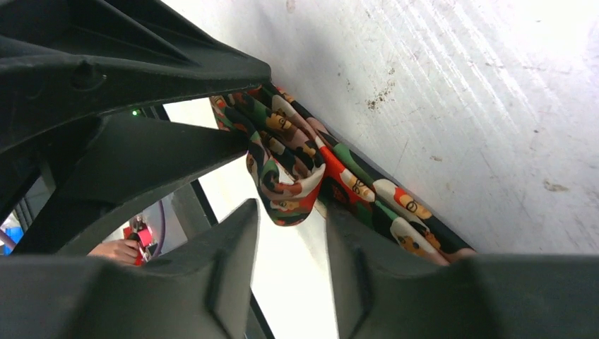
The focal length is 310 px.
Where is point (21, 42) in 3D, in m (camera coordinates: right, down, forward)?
(-0.080, -0.037, 0.088)

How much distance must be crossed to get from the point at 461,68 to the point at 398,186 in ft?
0.162

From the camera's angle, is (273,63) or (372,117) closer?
(372,117)

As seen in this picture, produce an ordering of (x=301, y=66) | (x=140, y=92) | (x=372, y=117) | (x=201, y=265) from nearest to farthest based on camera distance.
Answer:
(x=201, y=265), (x=140, y=92), (x=372, y=117), (x=301, y=66)

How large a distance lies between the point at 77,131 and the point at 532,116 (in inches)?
6.75

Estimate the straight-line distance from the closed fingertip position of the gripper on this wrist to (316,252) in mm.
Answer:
57

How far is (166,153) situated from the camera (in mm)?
155

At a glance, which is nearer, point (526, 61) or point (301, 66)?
point (526, 61)

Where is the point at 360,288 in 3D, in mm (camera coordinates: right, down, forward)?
(14, 27, 69)

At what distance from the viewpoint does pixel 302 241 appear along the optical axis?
201 millimetres

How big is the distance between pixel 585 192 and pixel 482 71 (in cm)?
4.1

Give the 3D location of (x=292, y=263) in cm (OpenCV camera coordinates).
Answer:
(-0.4, 6.9, 22.4)

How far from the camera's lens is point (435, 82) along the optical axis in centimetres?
9.9

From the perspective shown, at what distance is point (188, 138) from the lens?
0.166 metres

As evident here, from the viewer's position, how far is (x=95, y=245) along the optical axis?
0.128 meters

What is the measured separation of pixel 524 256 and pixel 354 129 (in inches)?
3.99

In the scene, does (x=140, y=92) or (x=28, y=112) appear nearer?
(x=28, y=112)

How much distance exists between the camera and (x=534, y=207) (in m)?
0.088

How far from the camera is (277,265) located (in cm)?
24.7

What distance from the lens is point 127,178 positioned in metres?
0.138

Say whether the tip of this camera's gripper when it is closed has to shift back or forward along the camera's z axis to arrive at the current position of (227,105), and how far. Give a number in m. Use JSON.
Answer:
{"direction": "forward", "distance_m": 0.019}

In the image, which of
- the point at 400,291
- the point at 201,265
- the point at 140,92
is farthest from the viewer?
the point at 140,92

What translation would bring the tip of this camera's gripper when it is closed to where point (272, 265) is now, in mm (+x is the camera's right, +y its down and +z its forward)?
(-18, 61, 104)

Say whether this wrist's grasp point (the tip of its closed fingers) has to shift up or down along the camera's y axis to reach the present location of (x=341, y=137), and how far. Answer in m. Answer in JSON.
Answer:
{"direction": "up", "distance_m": 0.033}

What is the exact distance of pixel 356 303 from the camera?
0.073 meters

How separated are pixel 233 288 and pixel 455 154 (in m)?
0.082

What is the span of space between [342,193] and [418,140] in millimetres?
41
